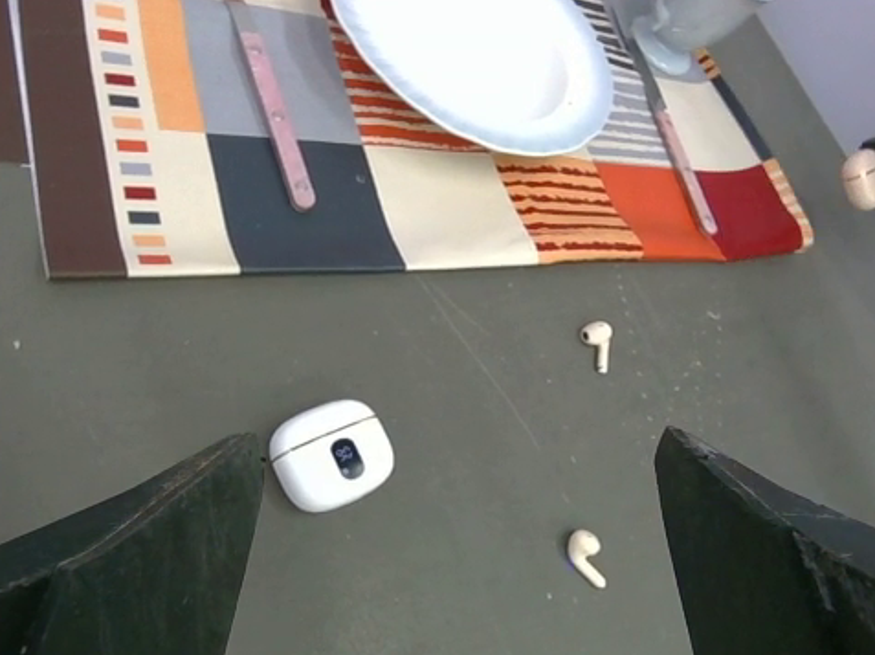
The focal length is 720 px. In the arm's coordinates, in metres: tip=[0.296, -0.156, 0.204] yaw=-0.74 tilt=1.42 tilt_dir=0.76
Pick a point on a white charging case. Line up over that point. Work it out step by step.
White charging case: at (329, 450)
Where the gripper would land: (258, 613)
Error right in the picture ≈ 0.016 m
Error up in the picture ≈ 0.066 m
Picture right, in the arm's axes = (cos(yaw), sin(yaw)) = (cos(-0.74), sin(-0.74)) = (0.738, -0.674)
Picture up, in the arm's axes = (-sin(yaw), cos(yaw)) = (0.674, 0.738)
Move = error right × picture right + error up × picture up = 0.016 × (0.738, -0.674) + 0.066 × (0.674, 0.738) = (0.056, 0.038) m
Target = tip + move = (0.296, -0.156) + (0.056, 0.038) = (0.352, -0.118) m
Distance to move = √(0.056² + 0.038²) = 0.068 m
Lined up before moving (within 0.02 m)? 0.068 ≥ 0.02, so no
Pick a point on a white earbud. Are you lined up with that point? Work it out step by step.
White earbud: at (582, 542)
Where the gripper would land: (258, 613)
Error right in the picture ≈ 0.159 m
Error up in the picture ≈ 0.050 m
Picture right, in the arm's axes = (cos(yaw), sin(yaw)) = (cos(-0.74), sin(-0.74)) = (0.738, -0.674)
Picture up, in the arm's axes = (-sin(yaw), cos(yaw)) = (0.674, 0.738)
Move = error right × picture right + error up × picture up = 0.159 × (0.738, -0.674) + 0.050 × (0.674, 0.738) = (0.151, -0.070) m
Target = tip + move = (0.296, -0.156) + (0.151, -0.070) = (0.447, -0.226) m
Distance to move = √(0.151² + (-0.070)²) = 0.166 m
Lined up (within 0.02 m)? 0.166 ≥ 0.02, so no
